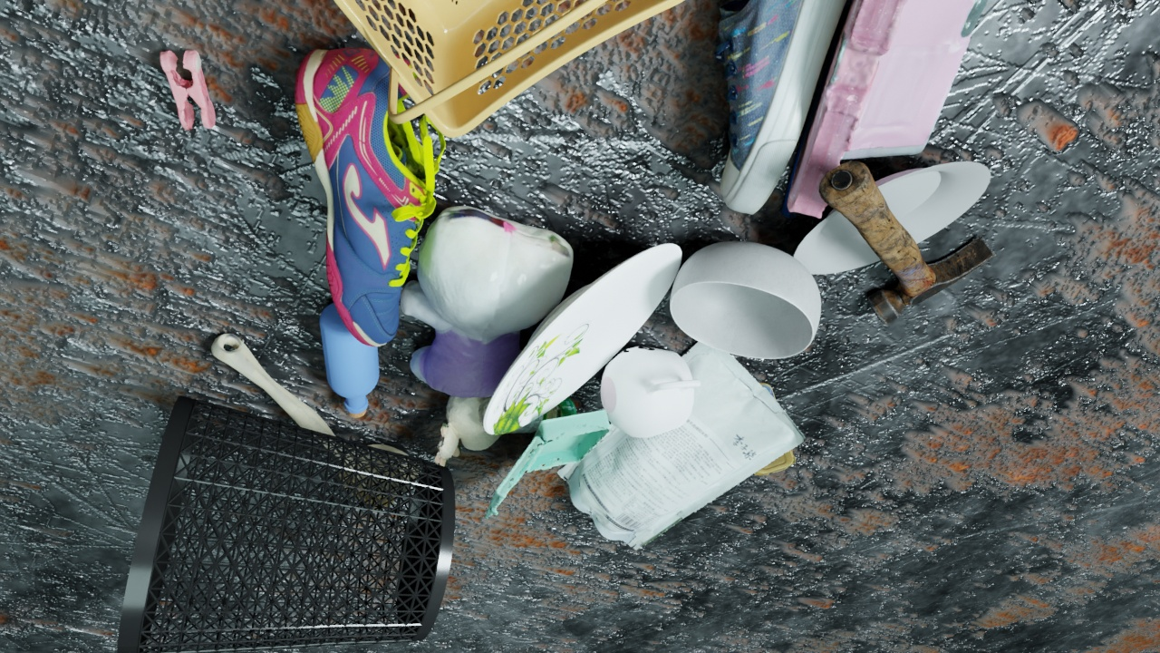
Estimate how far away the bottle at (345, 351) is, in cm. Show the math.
Edges: (333, 304), (349, 413)
Real size ≈ 10.3 cm
Size in the image = √((349 − 333)² + (413 − 304)²) = 110 px
Focal length ≈ 830 px
Distance = focal length × real size ÷ size in the image = 830 × 10.3 ÷ 110 = 77.7 cm
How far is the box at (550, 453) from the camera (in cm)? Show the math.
Edges: (489, 504), (611, 425)
Real size ≈ 14.9 cm
Size in the image = √((611 − 489)² + (504 − 425)²) = 145 px
Distance = focal length × real size ÷ size in the image = 830 × 14.9 ÷ 145 = 85.3 cm
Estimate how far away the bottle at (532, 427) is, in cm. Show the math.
Edges: (481, 414), (578, 409)
Real size ≈ 9.7 cm
Size in the image = √((578 − 481)² + (414 − 409)²) = 97 px
Distance = focal length × real size ÷ size in the image = 830 × 9.7 ÷ 97 = 83.0 cm
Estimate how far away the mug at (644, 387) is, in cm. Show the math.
Edges: (600, 384), (700, 383)
Real size ≈ 9.7 cm
Size in the image = √((700 − 600)² + (384 − 383)²) = 100 px
Distance = focal length × real size ÷ size in the image = 830 × 9.7 ÷ 100 = 80.5 cm
